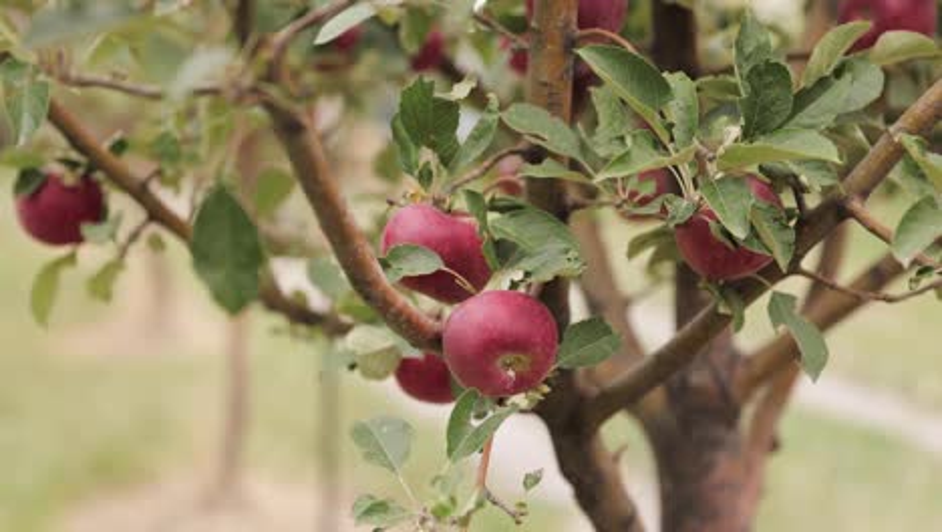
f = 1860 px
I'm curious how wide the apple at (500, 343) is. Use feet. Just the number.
0.2

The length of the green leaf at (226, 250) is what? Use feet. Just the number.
0.3

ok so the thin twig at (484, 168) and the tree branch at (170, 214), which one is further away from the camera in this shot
tree branch

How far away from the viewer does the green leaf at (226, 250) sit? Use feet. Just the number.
3.9

